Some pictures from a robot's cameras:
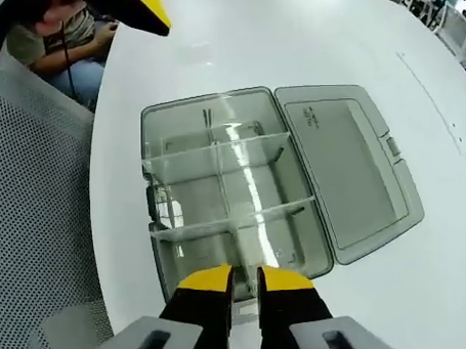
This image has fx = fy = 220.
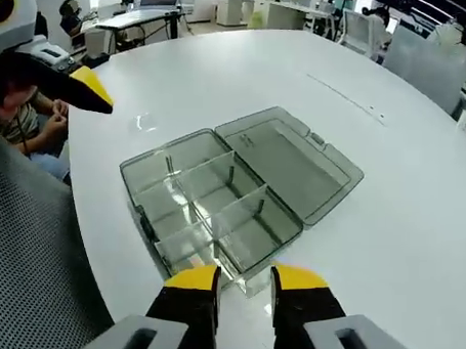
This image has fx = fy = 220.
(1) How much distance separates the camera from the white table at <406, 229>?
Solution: Close to 224 mm.
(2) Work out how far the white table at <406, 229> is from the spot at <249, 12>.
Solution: I get 4764 mm.
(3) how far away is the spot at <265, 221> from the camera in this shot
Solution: I'd estimate 226 mm.
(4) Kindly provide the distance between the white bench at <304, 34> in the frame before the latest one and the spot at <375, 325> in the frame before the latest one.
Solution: They're about 429 mm apart.
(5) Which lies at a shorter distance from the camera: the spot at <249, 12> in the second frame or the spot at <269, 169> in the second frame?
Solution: The spot at <269, 169> in the second frame, it seems.
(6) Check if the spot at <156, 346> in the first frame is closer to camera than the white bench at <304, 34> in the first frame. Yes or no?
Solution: yes
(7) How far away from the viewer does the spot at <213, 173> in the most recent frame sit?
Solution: It's 229 mm away.
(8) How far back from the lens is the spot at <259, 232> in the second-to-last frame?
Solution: 180 mm from the camera.
